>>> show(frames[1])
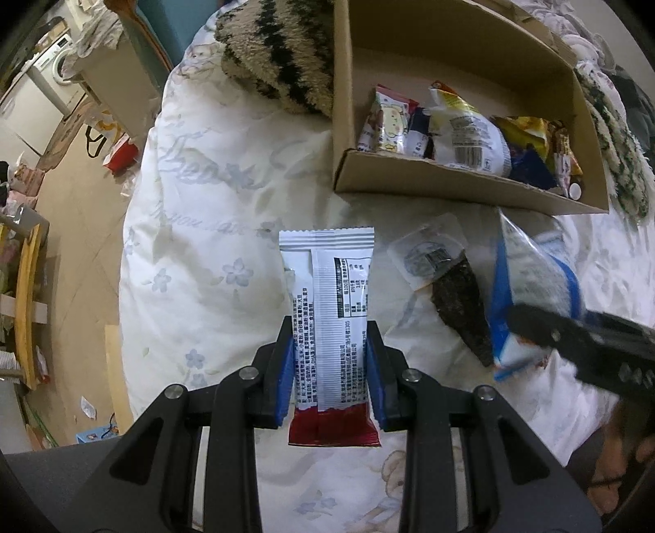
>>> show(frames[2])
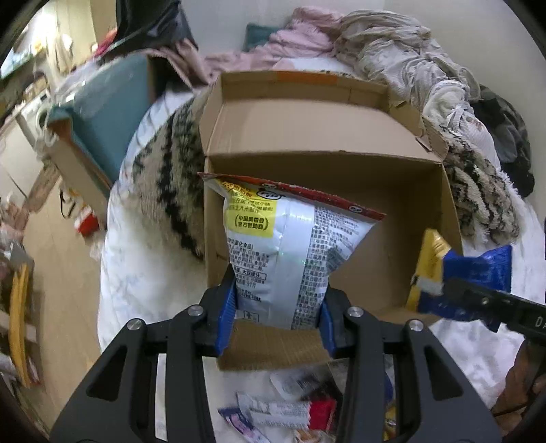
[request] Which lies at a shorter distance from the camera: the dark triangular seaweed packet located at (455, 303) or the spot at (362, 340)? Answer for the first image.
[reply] The spot at (362, 340).
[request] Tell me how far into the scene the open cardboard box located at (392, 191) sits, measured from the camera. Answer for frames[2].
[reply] Around 288 millimeters.
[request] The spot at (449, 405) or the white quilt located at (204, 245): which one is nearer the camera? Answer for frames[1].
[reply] The spot at (449, 405).
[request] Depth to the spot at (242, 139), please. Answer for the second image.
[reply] Around 190 millimeters.
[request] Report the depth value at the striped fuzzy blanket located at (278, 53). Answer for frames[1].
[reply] Around 176 millimeters.
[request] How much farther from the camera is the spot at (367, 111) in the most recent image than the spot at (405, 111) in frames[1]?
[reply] 100 millimeters.
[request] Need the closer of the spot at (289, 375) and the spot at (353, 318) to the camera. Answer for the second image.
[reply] The spot at (353, 318).
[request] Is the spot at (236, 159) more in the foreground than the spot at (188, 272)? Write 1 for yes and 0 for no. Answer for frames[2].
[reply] 1
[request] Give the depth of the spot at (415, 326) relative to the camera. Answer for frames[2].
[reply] Around 61 millimeters.
